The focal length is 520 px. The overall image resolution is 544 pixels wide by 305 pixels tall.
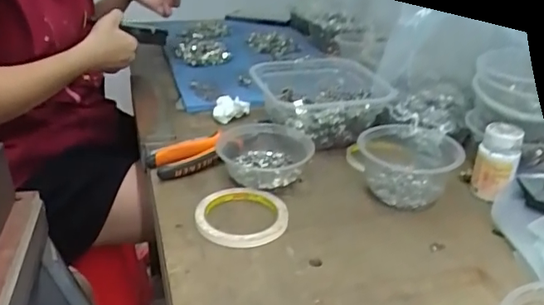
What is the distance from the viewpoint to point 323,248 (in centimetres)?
51.7

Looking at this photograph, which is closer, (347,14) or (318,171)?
(318,171)

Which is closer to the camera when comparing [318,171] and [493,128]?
[493,128]

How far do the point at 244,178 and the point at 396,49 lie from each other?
31.5 cm

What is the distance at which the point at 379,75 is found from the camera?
74.6 centimetres

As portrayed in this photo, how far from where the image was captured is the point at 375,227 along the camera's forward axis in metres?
0.564

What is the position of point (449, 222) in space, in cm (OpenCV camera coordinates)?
(19.4, 7.7, 56.7)

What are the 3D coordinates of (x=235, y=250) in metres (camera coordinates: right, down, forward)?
(-0.036, 0.097, 0.513)

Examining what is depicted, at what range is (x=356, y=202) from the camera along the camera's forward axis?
607 millimetres

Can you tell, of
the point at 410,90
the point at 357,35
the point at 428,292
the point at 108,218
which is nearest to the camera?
the point at 428,292

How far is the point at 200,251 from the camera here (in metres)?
0.508

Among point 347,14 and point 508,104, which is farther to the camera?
point 347,14

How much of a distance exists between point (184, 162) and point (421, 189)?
0.917 ft

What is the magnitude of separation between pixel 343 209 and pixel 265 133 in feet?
0.500

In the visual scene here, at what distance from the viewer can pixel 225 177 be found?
2.037 ft

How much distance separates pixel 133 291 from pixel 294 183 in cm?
60.5

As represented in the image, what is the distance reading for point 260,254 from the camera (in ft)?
1.675

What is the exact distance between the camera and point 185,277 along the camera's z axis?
1.572 feet

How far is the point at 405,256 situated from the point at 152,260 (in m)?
1.074

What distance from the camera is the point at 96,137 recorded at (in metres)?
0.912

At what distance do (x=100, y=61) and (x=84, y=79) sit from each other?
0.116 metres

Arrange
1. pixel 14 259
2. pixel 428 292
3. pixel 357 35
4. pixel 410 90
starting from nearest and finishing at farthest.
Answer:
1. pixel 428 292
2. pixel 14 259
3. pixel 410 90
4. pixel 357 35

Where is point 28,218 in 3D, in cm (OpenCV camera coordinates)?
(-28.6, 7.7, 61.0)
